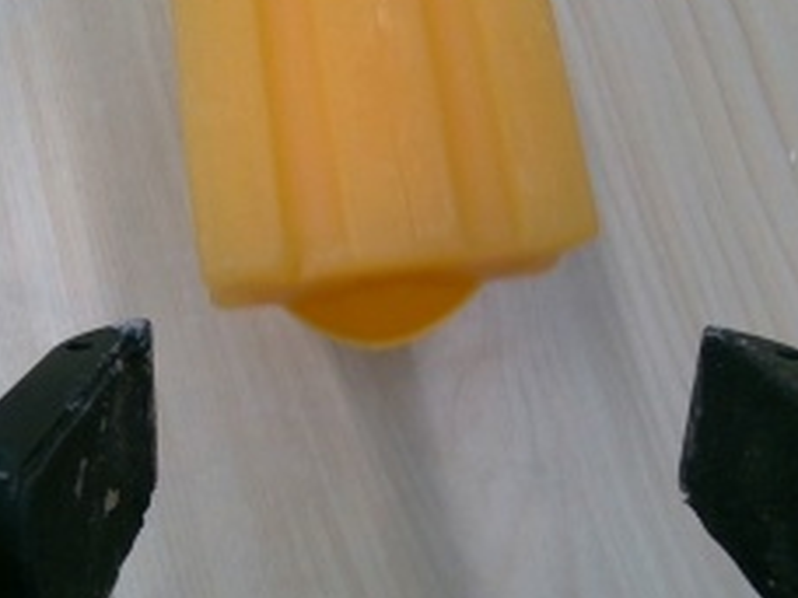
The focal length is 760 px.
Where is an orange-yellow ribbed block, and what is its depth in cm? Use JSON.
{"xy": [386, 155], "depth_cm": 13.5}
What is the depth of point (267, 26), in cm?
14.0
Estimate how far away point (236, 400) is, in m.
0.207
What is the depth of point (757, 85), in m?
0.238
